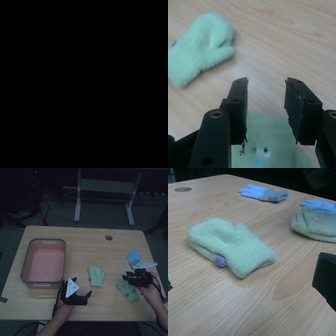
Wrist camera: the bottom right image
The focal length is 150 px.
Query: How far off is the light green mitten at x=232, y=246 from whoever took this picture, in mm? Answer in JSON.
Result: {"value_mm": 189}
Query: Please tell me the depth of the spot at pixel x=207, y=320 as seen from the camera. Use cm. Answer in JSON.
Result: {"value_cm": 12.7}
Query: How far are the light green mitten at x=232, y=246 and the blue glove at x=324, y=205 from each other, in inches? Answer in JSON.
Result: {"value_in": 10.7}
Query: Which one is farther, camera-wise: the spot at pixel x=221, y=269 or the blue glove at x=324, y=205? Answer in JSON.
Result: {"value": "blue glove at x=324, y=205"}
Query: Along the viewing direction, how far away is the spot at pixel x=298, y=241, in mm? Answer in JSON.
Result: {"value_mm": 250}
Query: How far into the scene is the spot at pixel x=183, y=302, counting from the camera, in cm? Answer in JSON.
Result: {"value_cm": 13.6}
